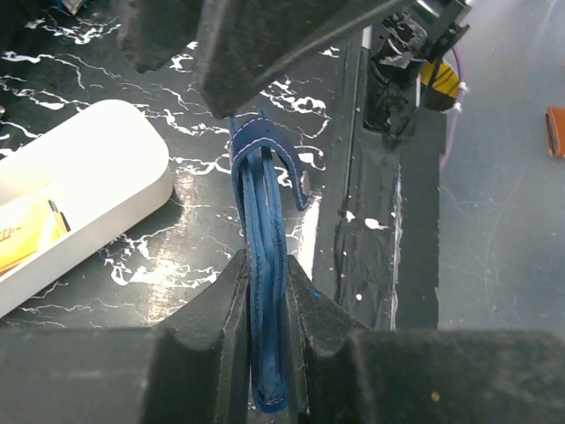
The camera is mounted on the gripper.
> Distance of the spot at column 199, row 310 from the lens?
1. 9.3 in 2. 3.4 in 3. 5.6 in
2
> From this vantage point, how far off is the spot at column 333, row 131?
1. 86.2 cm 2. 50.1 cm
2
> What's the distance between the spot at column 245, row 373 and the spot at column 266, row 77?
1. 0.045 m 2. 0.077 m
2
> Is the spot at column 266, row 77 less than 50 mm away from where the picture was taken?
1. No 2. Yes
1
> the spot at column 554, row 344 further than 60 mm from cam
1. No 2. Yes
1
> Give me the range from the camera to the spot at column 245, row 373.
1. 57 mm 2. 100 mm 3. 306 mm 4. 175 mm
2
